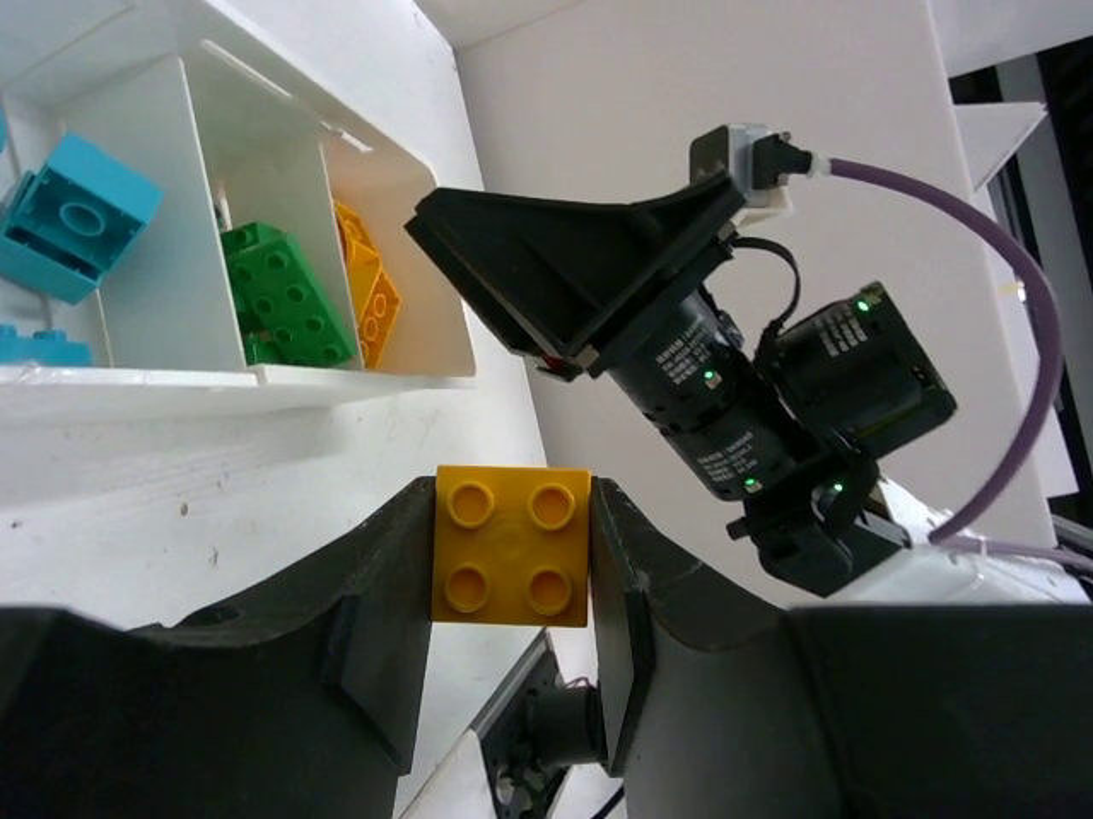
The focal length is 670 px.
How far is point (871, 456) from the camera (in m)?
0.321
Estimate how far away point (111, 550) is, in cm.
25.3
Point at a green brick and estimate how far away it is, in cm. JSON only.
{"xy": [270, 273], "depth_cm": 31.4}
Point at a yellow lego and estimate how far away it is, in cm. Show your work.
Location: (509, 541)
Endpoints: (509, 624), (513, 469)
Span in pixels = √((513 - 509)² + (624 - 469)²) = 155 px
Physical span ≈ 3.1 cm
Depth = focal length × physical span / span in pixels = 670 × 3.1 / 155 = 13.4 cm
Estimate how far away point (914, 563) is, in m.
0.361
